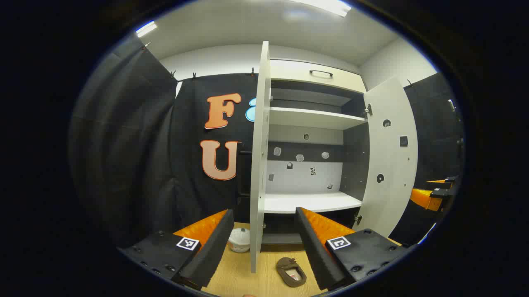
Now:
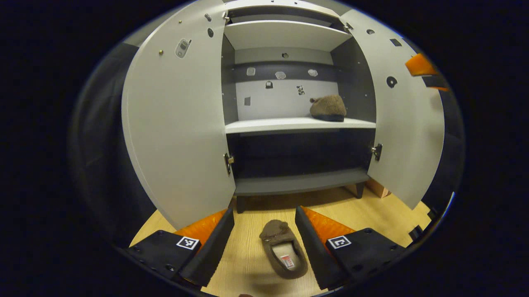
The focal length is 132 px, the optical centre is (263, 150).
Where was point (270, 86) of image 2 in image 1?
[290, 166]
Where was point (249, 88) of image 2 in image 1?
[274, 167]
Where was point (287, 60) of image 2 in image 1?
[307, 142]
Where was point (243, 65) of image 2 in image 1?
[272, 144]
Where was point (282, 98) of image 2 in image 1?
[298, 177]
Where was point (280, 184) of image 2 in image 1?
[290, 241]
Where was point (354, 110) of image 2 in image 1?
[349, 189]
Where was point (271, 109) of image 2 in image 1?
[288, 184]
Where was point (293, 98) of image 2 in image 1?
[306, 178]
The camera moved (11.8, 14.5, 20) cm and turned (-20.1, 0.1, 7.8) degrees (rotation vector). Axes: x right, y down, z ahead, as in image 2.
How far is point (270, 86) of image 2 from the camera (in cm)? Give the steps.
Match in image 1: (290, 166)
Lens distortion: too large to triangulate
Depth by eye ~ 51.4 cm
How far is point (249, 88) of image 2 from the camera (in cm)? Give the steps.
Match in image 1: (274, 167)
Lens distortion: too large to triangulate
Depth by eye ~ 51.7 cm
